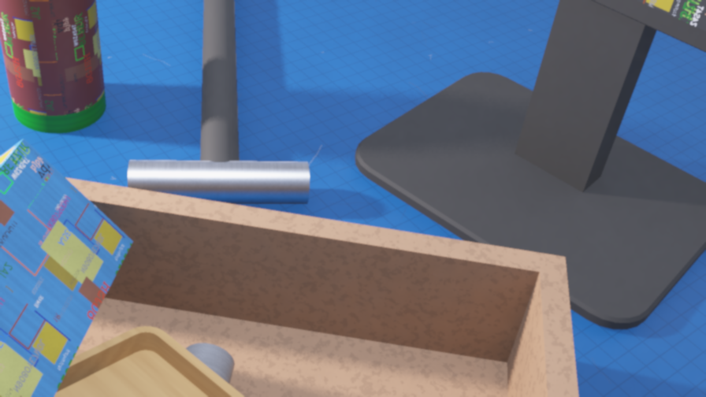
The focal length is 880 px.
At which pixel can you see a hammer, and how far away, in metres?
(222, 137), 0.563 metres

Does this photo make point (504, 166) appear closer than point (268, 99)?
Yes

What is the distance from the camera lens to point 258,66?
0.67m

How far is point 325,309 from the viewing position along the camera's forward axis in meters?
0.47

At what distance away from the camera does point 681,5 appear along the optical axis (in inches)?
18.54

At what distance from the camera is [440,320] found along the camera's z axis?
18.22 inches

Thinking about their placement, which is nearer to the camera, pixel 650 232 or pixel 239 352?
pixel 239 352

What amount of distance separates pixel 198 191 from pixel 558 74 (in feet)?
0.78

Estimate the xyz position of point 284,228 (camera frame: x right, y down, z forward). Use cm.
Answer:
(-3.4, 1.5, 43.5)

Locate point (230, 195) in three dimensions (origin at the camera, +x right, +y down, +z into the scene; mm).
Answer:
(-76, -2, 539)

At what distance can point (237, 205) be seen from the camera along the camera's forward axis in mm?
443

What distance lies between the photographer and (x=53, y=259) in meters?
0.38

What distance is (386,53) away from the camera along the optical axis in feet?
2.32

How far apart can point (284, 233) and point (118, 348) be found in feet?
0.32

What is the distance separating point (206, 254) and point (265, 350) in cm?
6.3

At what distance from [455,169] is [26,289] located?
31.4cm

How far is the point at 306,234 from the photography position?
43.3 cm
